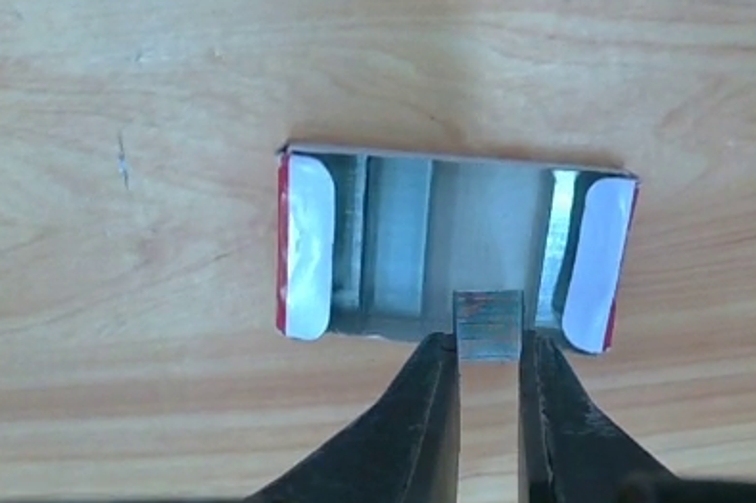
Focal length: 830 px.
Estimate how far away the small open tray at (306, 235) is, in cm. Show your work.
Real span ≈ 6.8 cm
Edges: (281, 240), (622, 256)
Apparent span = √((622 − 281)² + (256 − 240)²) = 341 px
Distance from the camera = focal length × real span ÷ apparent span = 830 × 6.8 ÷ 341 = 16.6 cm
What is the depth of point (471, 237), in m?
0.170
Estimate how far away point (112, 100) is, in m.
0.158
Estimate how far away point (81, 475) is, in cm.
18.6
